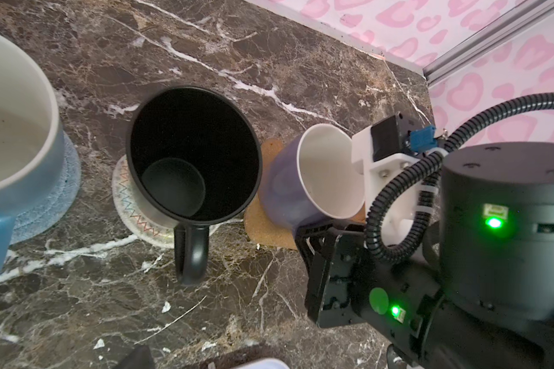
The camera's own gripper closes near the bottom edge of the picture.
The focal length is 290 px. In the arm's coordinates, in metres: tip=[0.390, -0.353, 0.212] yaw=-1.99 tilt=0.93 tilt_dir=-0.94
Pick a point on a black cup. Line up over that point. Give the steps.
Black cup: at (195, 163)
Spot straight below the gripper: (160, 322)
Gap right in the picture ≈ 0.011 m
Gap up in the picture ≈ 0.133 m
Picture right, in the arm's axes = (cos(yaw), sin(yaw)) = (cos(-1.99), sin(-1.99)) = (-0.407, -0.913)
Picture up, in the arm's axes = (-sin(yaw), cos(yaw)) = (0.913, -0.407)
Move = gap right × picture right + gap up × picture up = 0.011 × (-0.407, -0.913) + 0.133 × (0.913, -0.407) = (0.117, -0.064) m
Target = tip + move = (0.390, -0.353) + (0.117, -0.064) = (0.507, -0.417) m
Distance to move = √(0.117² + (-0.064)²) = 0.133 m
Lined up already (within 0.02 m)? 0.133 ≥ 0.02, so no
